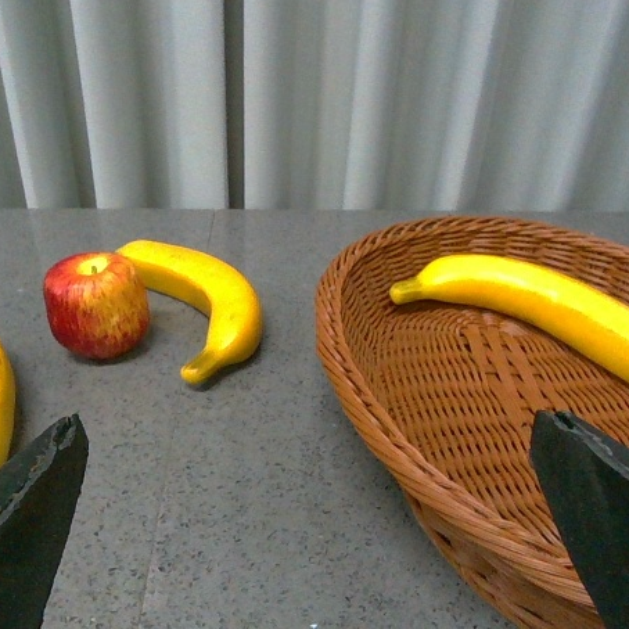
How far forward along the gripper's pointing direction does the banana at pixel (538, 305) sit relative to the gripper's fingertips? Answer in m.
0.251m forward.

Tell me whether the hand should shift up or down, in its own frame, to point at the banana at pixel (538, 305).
Down.

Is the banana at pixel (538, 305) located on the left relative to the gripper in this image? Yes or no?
No.

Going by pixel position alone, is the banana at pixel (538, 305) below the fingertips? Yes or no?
No.

